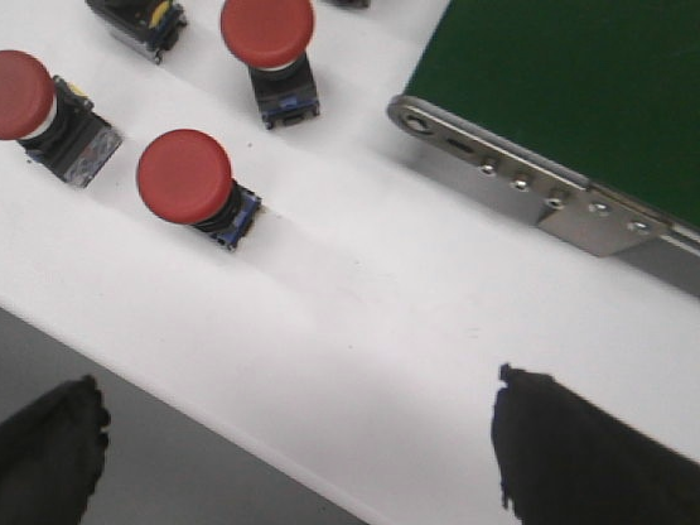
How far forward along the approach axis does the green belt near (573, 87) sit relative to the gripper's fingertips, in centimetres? 15.1 centimeters or so.
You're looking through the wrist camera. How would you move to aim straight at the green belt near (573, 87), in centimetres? Just 10.8 centimeters to the right and 5.6 centimeters up.
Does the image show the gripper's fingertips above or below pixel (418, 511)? The gripper's fingertips appear above pixel (418, 511) in the image.
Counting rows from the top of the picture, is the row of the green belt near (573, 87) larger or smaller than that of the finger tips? The row number is smaller for the green belt near (573, 87).
